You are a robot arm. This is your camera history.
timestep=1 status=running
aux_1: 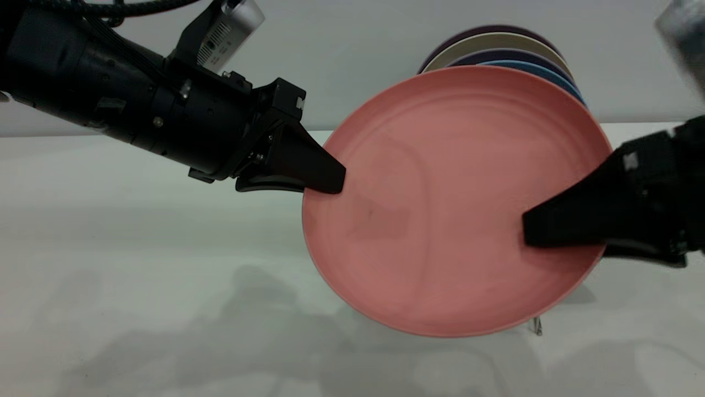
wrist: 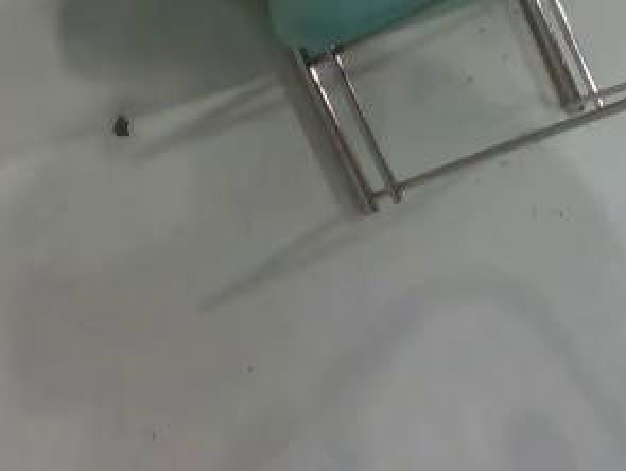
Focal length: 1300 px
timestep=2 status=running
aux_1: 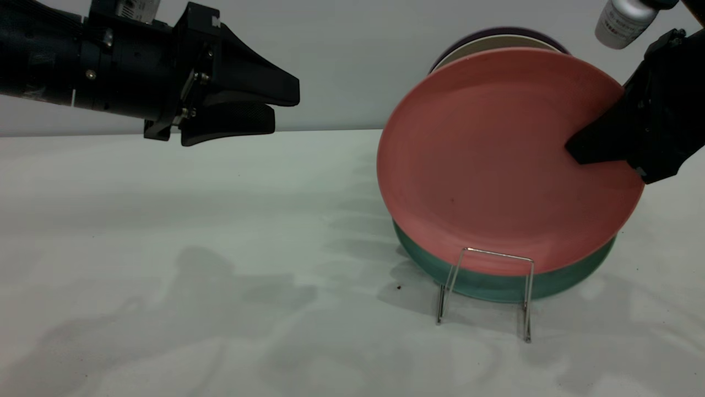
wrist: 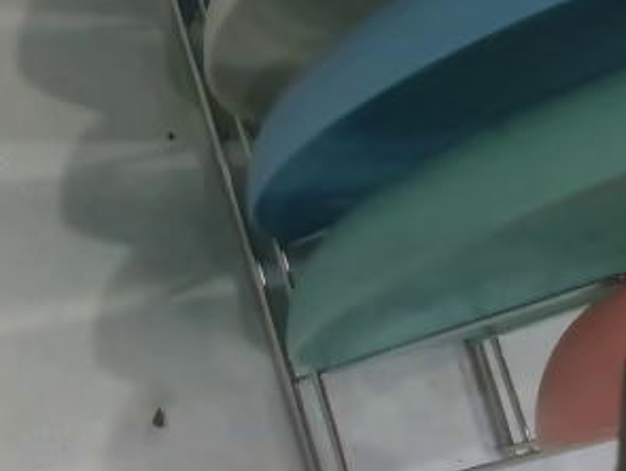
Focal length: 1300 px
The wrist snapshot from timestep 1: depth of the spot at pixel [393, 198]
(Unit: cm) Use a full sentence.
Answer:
The spot at pixel [393, 198] sits 29.8 centimeters from the camera.
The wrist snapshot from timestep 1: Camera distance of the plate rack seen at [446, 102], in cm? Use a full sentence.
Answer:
The estimated depth of the plate rack seen at [446, 102] from the camera is 31.1 centimeters.
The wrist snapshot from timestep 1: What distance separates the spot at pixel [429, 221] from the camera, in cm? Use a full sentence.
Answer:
The depth of the spot at pixel [429, 221] is 30.3 centimeters.
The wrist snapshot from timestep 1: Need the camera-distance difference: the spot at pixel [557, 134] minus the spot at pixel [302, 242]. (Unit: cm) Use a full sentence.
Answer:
The offset in depth of the spot at pixel [557, 134] relative to the spot at pixel [302, 242] is 4.4 centimeters.
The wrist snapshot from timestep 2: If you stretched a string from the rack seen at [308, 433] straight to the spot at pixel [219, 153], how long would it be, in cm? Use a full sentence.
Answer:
Between the rack seen at [308, 433] and the spot at pixel [219, 153], the distance is 7.3 centimeters.
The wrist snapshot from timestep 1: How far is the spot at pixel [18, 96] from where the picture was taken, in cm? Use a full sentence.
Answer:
The spot at pixel [18, 96] is at a depth of 25.6 centimeters.
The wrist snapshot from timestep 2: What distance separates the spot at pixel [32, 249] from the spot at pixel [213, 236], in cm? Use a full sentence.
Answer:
The segment joining the spot at pixel [32, 249] and the spot at pixel [213, 236] has a length of 4.8 centimeters.
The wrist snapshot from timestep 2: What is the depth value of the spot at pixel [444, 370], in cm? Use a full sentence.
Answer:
Seen from the camera, the spot at pixel [444, 370] lies at a depth of 36.4 centimeters.
